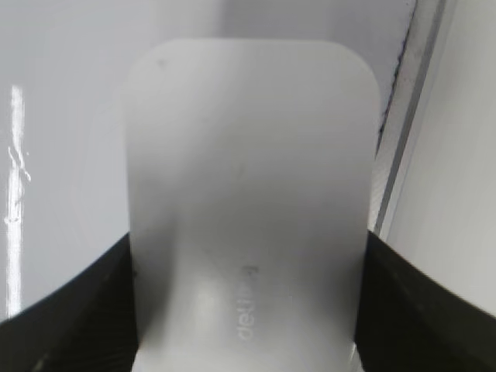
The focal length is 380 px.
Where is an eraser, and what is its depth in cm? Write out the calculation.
Position in the image: (248, 178)
Edges: (129, 205), (368, 205)
Size in the image = 368 − 129 = 239 px
Physical size ≈ 6.2 cm
Depth = focal length × physical size / size in the image = 380 × 6.2 / 239 = 9.9 cm
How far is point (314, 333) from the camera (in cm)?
10.5
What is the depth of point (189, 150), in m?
0.094
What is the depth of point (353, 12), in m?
0.191
